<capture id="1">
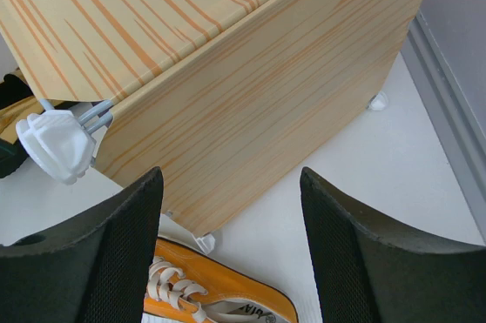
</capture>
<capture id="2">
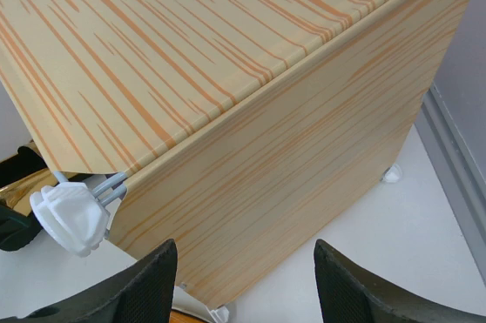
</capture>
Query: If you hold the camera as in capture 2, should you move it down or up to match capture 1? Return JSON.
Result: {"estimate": "down"}
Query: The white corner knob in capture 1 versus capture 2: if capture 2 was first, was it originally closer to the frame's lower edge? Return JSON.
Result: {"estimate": "yes"}
